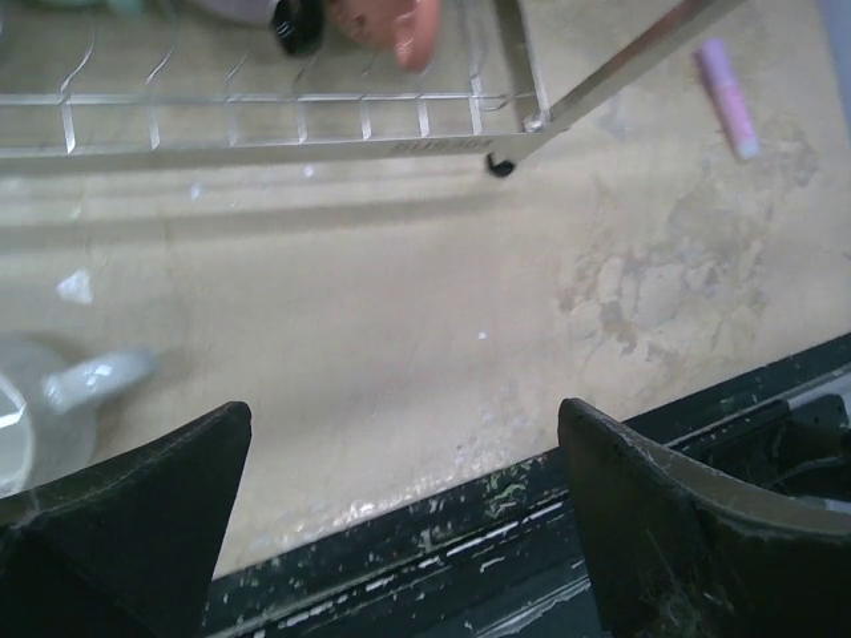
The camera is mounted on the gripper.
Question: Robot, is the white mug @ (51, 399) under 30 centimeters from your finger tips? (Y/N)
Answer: Y

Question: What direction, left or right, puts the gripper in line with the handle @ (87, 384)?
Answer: left

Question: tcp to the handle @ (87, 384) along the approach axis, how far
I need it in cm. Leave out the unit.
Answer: 4.6

